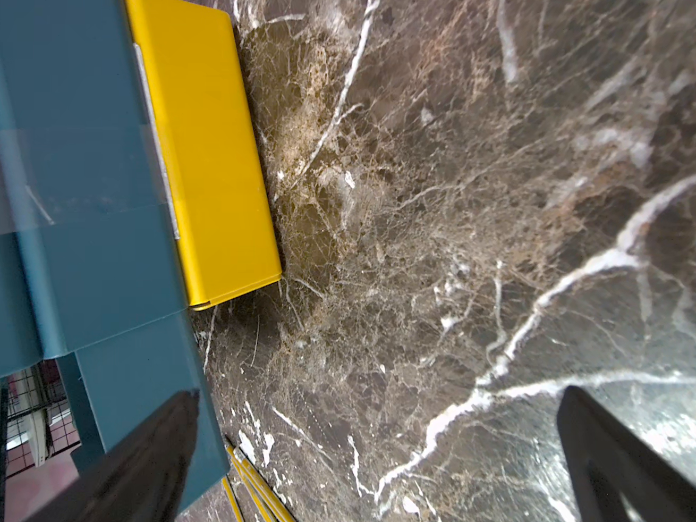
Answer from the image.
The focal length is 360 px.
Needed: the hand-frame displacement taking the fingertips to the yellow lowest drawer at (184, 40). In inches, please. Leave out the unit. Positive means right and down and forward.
-5, -3, +9

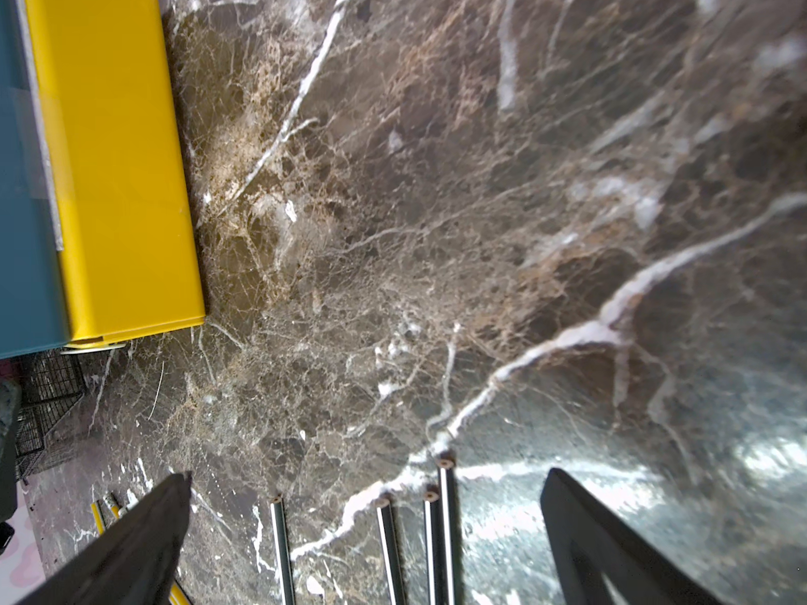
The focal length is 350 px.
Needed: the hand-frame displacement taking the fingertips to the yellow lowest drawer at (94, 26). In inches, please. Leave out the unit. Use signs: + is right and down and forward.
-6, -5, +7

